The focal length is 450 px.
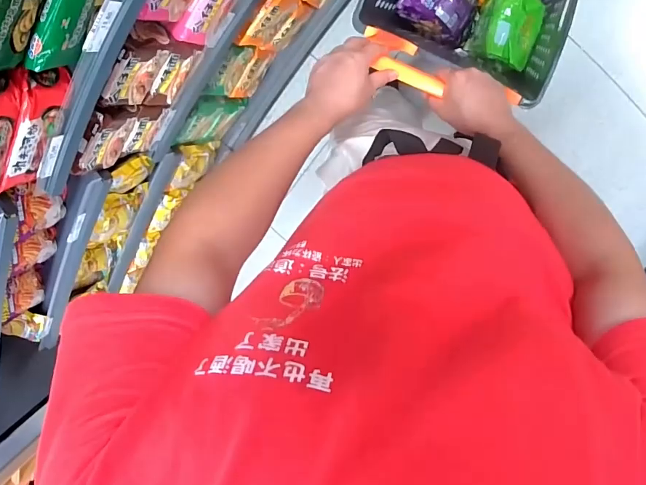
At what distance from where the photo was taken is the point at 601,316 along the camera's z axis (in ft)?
1.053

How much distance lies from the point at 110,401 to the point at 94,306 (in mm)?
85

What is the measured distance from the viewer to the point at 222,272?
15.23 inches

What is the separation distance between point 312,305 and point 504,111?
1.235 ft

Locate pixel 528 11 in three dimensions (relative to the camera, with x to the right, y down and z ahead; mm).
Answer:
(455, -516, 831)

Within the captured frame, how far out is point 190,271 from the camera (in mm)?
354

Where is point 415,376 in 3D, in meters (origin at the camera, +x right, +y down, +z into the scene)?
(0.050, 0.074, 0.234)

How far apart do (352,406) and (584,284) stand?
0.292 metres

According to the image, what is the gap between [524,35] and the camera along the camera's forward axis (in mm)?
876

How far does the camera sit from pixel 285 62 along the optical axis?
4.310ft

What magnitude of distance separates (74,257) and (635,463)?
49.18 inches

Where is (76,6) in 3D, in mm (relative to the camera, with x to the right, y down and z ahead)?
(-388, -352, 541)

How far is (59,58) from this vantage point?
60.7 cm

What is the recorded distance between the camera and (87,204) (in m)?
1.013

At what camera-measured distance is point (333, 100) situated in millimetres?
496

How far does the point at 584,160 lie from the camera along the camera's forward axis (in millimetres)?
1208

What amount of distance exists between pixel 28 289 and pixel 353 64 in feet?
3.859
